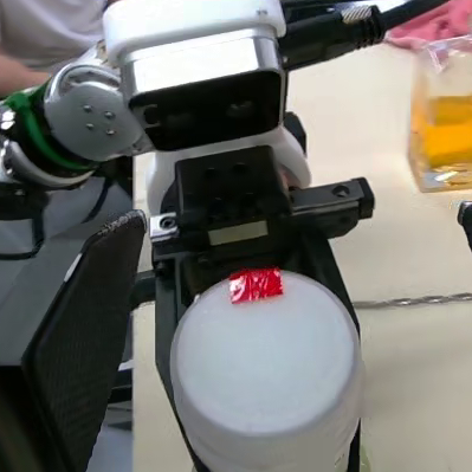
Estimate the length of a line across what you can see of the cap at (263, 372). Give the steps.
True size ≈ 3.9 cm
Opposite edges: (170, 372), (361, 372)
Apparent size = 361 − 170 = 191 px
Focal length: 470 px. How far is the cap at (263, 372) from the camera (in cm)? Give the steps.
Depth = focal length × true size / apparent size = 470 × 3.9 / 191 = 9.6 cm
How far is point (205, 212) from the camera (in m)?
0.139
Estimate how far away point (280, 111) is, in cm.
14.0
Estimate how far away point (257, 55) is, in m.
0.116
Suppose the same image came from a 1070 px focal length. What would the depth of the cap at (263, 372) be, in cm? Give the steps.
Depth = focal length × true size / apparent size = 1070 × 3.9 / 191 = 21.8 cm
